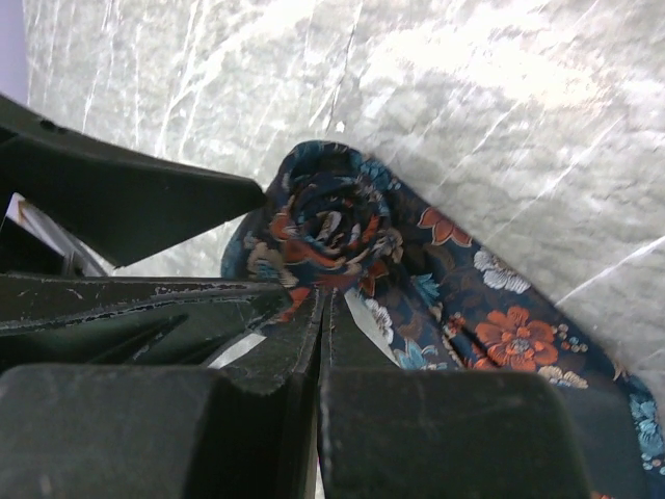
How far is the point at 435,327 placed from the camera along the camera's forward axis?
19.7 centimetres

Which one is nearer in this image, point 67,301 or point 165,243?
point 67,301

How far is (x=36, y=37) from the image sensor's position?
478 millimetres

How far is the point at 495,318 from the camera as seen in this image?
183mm

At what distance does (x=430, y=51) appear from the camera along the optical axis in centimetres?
18.8

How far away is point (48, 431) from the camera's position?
31 millimetres

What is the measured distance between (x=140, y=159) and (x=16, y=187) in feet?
0.143

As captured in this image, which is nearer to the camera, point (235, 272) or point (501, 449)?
point (501, 449)

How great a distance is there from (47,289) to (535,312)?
0.173m

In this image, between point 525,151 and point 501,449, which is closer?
point 501,449

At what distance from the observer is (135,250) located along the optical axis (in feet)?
0.592

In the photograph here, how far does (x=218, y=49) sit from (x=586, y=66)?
228 millimetres

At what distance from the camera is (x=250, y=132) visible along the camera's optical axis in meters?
0.273

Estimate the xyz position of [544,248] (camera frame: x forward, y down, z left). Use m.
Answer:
(0.172, 0.001, -0.087)

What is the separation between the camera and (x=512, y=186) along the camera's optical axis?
0.176m

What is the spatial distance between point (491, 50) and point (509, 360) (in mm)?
134

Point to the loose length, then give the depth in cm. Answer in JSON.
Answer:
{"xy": [499, 333], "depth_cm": 18.2}

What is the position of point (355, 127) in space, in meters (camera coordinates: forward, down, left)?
(0.221, -0.065, -0.008)
